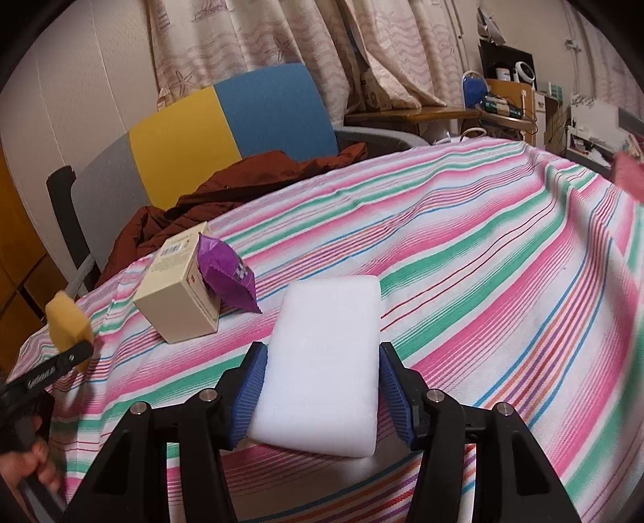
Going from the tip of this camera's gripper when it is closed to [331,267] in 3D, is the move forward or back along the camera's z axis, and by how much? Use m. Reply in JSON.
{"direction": "forward", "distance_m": 0.072}

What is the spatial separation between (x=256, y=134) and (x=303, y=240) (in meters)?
0.74

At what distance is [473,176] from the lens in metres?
0.27

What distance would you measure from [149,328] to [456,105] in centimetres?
175.6

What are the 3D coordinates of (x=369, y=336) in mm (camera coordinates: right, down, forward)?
(23, 26, 113)

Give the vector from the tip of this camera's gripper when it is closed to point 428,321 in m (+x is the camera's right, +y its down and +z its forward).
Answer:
(0.063, -0.013, 0.008)

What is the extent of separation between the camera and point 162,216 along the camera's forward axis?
1.551 feet

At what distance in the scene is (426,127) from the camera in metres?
0.78

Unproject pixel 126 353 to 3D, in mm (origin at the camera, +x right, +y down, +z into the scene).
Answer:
(-183, 68, 174)

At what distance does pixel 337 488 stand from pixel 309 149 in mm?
965

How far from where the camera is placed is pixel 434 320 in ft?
0.45

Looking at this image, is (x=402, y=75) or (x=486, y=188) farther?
(x=402, y=75)

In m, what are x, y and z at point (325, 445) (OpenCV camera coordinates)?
(0.002, 0.065, 0.084)

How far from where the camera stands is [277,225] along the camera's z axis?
281mm

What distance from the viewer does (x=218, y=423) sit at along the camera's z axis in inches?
2.55

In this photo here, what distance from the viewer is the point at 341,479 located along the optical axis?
0.08 meters

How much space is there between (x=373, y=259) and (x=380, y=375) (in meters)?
0.11

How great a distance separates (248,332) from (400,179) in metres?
0.27

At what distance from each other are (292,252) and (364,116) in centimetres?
99.5

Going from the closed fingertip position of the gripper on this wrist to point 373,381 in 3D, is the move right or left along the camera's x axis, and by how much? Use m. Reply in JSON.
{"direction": "right", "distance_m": 0.021}

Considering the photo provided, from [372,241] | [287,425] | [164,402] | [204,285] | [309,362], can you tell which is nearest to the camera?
[287,425]

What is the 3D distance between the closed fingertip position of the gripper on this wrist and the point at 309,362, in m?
0.02

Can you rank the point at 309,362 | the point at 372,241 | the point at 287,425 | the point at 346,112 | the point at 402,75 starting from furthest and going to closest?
the point at 346,112 > the point at 402,75 > the point at 372,241 > the point at 309,362 > the point at 287,425

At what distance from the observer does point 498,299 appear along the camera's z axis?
5.17 inches

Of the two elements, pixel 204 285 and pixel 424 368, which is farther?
pixel 204 285

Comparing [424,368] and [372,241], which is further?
[372,241]

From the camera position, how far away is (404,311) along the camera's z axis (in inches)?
5.79
